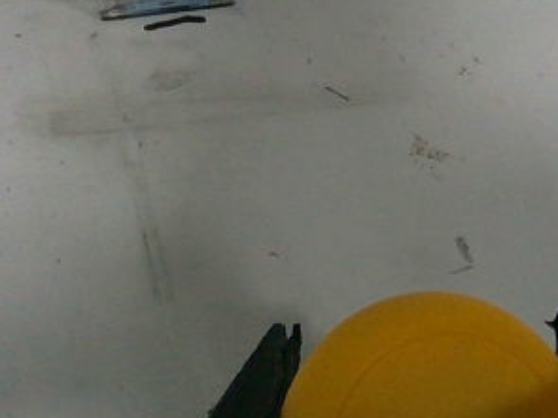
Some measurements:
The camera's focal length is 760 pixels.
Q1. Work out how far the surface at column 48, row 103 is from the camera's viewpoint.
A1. Roughly 17.3 cm

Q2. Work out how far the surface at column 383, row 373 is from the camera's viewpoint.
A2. Roughly 8.0 cm

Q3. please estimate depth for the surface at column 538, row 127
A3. Roughly 17.9 cm

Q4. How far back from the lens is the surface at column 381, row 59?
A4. Roughly 18.1 cm

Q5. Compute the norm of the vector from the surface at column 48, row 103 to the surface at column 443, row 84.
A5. Roughly 9.3 cm

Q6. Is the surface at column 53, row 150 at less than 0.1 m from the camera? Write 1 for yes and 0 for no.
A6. 0

